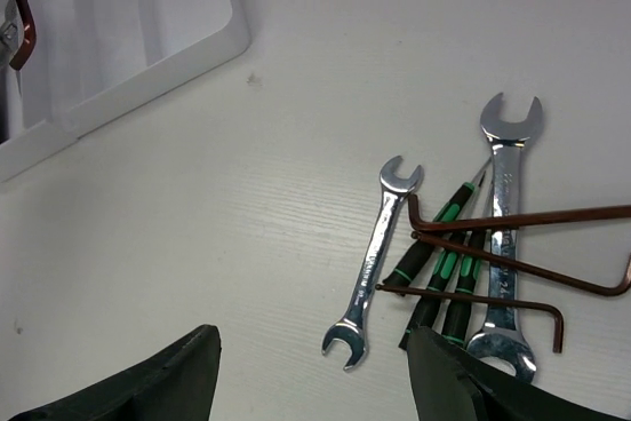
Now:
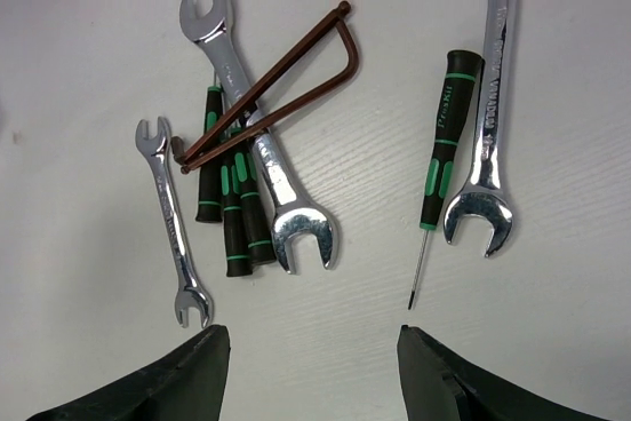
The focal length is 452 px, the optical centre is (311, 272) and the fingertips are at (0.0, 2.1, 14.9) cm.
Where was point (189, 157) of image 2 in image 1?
[426, 230]
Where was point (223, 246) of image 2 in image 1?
[409, 314]
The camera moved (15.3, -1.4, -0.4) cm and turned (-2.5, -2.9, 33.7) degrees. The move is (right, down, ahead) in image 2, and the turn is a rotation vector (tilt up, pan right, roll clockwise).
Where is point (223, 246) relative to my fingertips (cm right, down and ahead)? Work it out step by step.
Same point in image 1: (409, 314)
Lens distortion: small
Corrected for the turn = (409, 314) rotated by (2.5, 2.9, -33.7) degrees = (433, 227)
Disparity in x = 433 − 223 = 210 px
Pixels from centre = 433 − 311 = 122 px
Depth = (focal length × move right − pixels from centre × move ahead) ÷ disparity = (452 × 15.3 − 122 × (-0.4)) ÷ 210 = (6915.6 − (-48.8)) ÷ 210 = 6964.4 ÷ 210 = 33.2 cm
Right of the camera = (x − centre x) × depth ÷ focal length = (223 − 311) × 33.2 ÷ 452 = -6.5 cm
Down from the camera = (y − centre y) × depth ÷ focal length = (246 − 272) × 33.2 ÷ 452 = -1.9 cm
From the fingertips = (right, down, depth) − fingertips = (-6.5, -1.9, 33.2) − (0.0, 2.1, 14.9) = (-6.5, -4.0, 18.3) cm
Is that point where the fingertips would close? no
